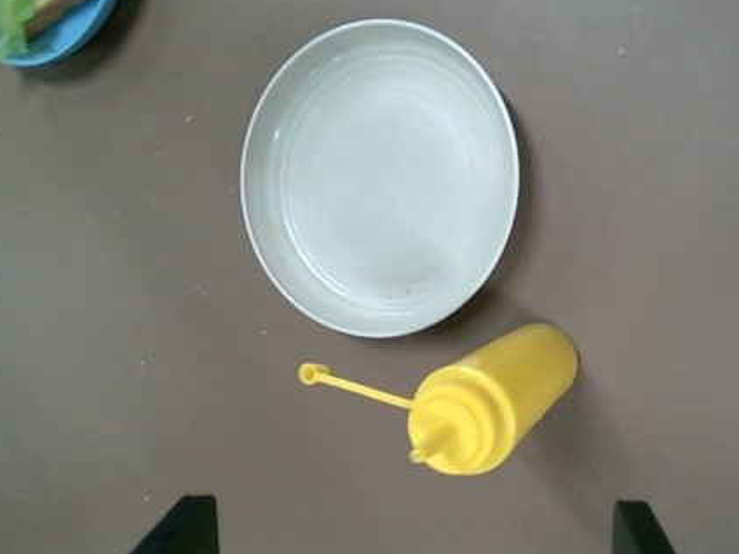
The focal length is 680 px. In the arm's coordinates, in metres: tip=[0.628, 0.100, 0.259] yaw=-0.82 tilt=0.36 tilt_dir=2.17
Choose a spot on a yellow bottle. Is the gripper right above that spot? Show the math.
Yellow bottle: at (474, 406)
Going straight down, the gripper lands at: (592, 343)
Error right in the picture ≈ -0.024 m
Error up in the picture ≈ -0.002 m
Picture right, in the arm's axes = (cos(yaw), sin(yaw)) = (cos(-0.82), sin(-0.82)) = (0.682, -0.731)
Picture up, in the arm's axes = (-sin(yaw), cos(yaw)) = (0.731, 0.682)
Move = error right · picture right + error up · picture up = -0.024 · (0.682, -0.731) + (-0.002) · (0.731, 0.682) = (-0.018, 0.016) m
Target = tip + move = (0.628, 0.100) + (-0.018, 0.016) = (0.610, 0.116) m
Length of the move = √((-0.018)² + 0.016²) = 0.024 m
Lined up (within 0.02 m)? 0.024 ≥ 0.02, so no
